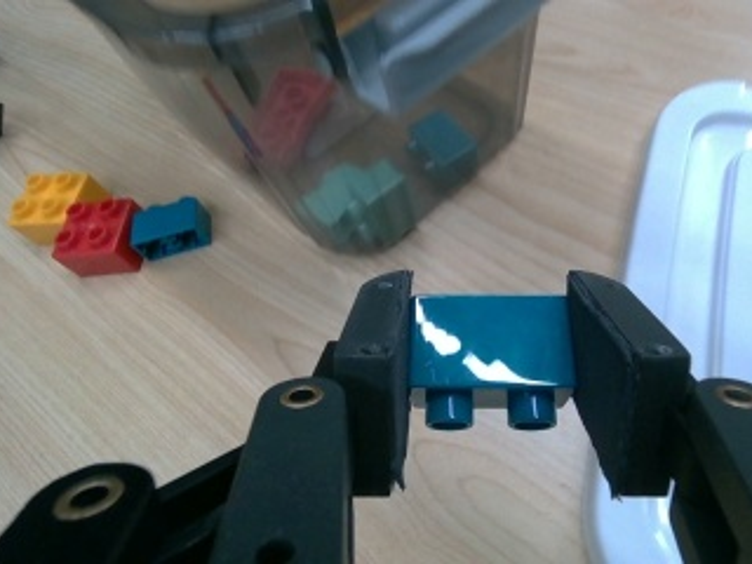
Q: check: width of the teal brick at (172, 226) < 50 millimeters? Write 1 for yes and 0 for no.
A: 1
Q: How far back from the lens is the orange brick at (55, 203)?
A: Approx. 245 millimeters.
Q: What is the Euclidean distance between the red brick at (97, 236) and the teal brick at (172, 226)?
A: Approx. 34 millimeters.
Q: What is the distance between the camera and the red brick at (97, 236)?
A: Approx. 234 millimeters.
